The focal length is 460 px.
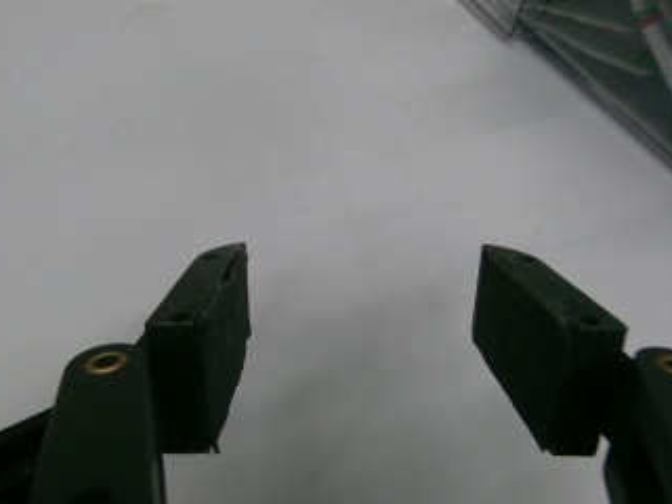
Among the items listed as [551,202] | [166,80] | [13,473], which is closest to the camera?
[13,473]

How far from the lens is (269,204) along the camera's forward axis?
0.159 meters

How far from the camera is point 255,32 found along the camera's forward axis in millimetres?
215

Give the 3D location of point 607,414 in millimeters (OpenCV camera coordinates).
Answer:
(41, 25, 71)

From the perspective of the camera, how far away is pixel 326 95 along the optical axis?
7.57 inches

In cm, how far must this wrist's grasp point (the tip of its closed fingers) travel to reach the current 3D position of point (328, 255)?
3.7

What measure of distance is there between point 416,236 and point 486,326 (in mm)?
63

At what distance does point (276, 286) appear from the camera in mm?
142

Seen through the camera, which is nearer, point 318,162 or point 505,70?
point 318,162

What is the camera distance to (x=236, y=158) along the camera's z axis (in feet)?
0.558

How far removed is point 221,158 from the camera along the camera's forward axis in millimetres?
170

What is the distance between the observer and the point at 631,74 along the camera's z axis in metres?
0.182

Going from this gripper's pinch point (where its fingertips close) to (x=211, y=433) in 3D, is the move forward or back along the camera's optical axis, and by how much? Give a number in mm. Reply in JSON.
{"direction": "back", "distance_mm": 40}

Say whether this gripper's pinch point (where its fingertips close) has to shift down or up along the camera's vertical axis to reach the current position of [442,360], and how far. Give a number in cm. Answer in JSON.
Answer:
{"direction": "down", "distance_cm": 2.3}

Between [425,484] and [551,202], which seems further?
[551,202]

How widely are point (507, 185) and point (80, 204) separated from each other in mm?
152

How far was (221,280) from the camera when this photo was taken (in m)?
0.085

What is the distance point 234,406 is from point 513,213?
113 millimetres

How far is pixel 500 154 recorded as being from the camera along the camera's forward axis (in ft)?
0.584

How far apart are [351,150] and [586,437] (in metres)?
0.128

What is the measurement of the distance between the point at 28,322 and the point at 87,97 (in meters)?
0.101

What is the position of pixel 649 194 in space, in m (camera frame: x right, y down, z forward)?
(0.115, -0.021, 0.170)

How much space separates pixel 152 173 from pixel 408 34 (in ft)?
0.455

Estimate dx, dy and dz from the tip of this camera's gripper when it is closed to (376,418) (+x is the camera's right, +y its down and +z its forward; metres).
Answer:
(0.005, 0.037, 0.008)

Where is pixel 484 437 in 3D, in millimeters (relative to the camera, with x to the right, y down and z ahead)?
(39, 49, 120)

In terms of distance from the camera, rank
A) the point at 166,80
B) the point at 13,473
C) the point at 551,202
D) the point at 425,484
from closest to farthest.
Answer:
the point at 13,473 < the point at 425,484 < the point at 551,202 < the point at 166,80

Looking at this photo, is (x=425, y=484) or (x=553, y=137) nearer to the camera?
(x=425, y=484)
